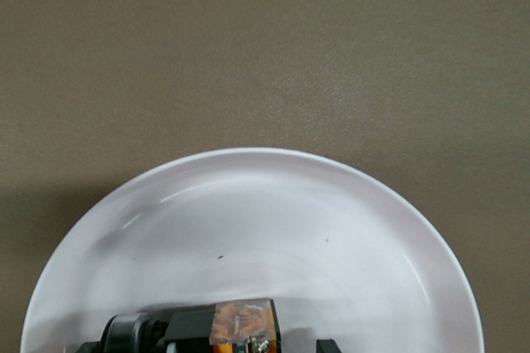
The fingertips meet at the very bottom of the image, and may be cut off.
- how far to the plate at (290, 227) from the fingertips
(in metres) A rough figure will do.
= 0.07
